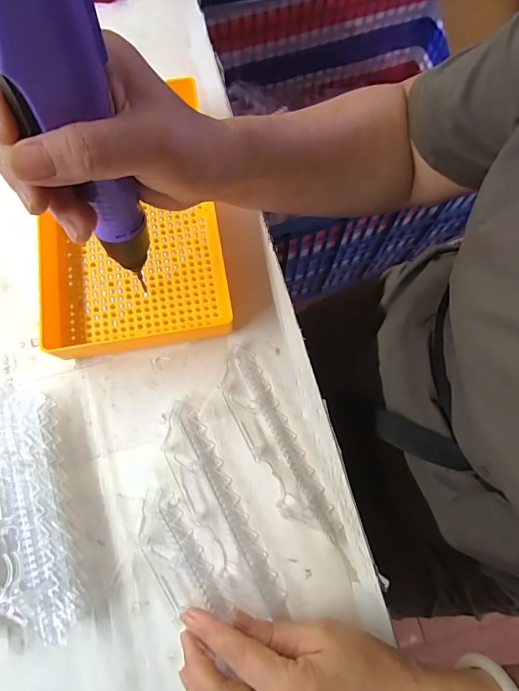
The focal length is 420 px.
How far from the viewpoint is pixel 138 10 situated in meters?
0.459

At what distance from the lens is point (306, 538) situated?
0.317 m

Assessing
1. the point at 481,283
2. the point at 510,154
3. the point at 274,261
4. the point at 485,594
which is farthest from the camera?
the point at 485,594

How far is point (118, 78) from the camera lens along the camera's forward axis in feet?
0.634

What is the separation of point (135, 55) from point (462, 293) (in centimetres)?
23.7

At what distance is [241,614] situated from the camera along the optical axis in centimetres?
28.9

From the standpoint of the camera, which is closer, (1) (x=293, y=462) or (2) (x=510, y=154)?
(2) (x=510, y=154)

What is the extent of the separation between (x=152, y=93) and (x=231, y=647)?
1.047ft

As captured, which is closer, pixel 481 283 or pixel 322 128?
pixel 481 283

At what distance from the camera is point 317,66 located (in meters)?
1.143

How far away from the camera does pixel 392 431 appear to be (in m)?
0.369

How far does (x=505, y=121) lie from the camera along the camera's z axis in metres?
0.251

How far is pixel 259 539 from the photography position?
0.316 m

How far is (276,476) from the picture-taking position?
328 millimetres

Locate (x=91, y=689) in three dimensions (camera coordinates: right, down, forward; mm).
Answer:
(-115, 236, 288)

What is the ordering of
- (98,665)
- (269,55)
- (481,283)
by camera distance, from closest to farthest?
(481,283)
(98,665)
(269,55)

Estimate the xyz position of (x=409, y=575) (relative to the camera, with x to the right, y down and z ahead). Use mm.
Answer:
(165, 254, 465)

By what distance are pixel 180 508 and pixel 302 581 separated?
0.105m

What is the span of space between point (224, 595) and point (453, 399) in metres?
0.232

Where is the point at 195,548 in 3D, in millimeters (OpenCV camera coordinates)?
(-48, 151, 313)

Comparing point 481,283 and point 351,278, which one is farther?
point 351,278

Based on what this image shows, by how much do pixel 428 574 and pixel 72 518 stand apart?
0.377 meters

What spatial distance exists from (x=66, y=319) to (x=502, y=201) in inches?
12.81
